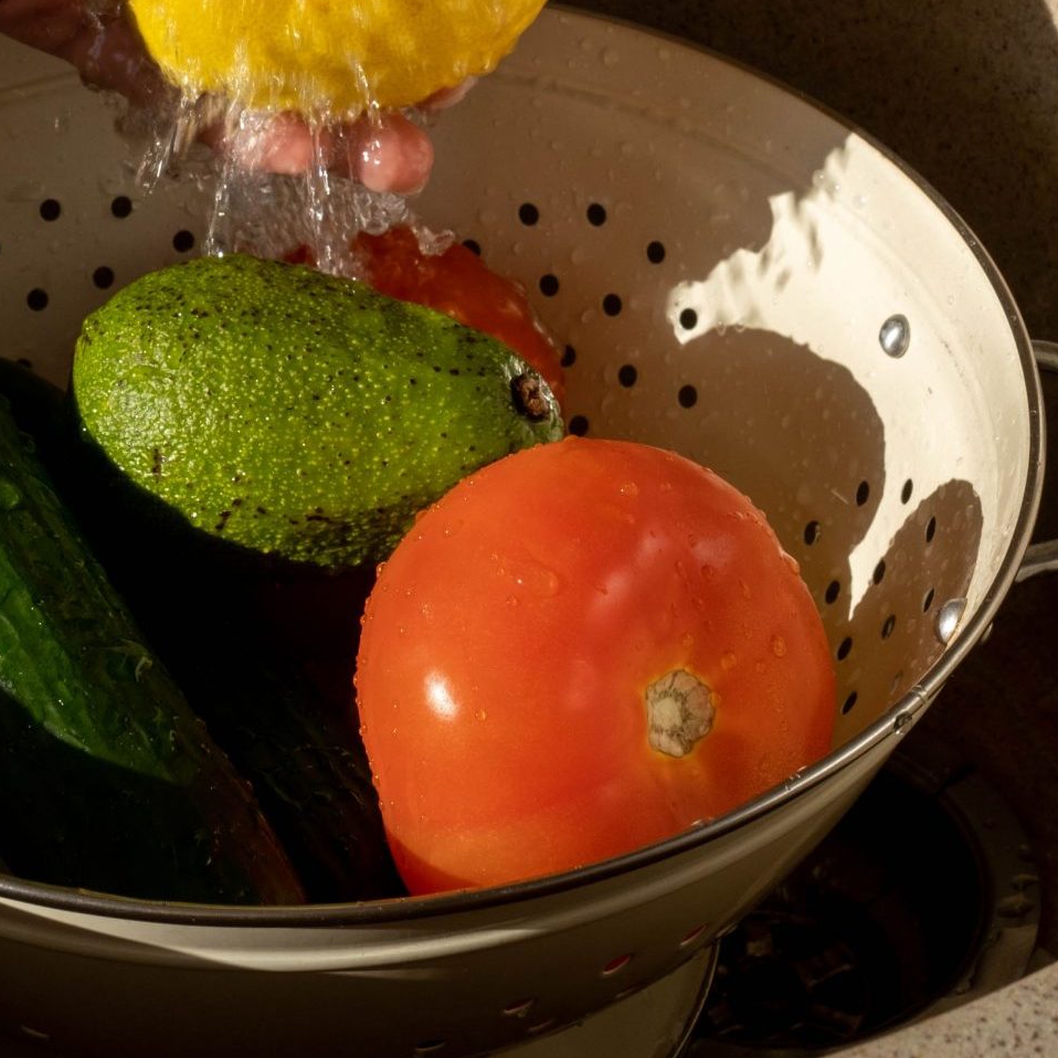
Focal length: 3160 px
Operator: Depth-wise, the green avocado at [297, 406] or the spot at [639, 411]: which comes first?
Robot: The green avocado at [297, 406].
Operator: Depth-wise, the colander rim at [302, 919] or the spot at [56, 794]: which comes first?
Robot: The colander rim at [302, 919].
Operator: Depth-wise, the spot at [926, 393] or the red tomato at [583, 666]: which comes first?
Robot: The red tomato at [583, 666].
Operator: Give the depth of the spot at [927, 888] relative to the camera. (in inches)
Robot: 25.0 inches.
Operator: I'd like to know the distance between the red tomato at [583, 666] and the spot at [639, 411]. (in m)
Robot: 0.161 meters.
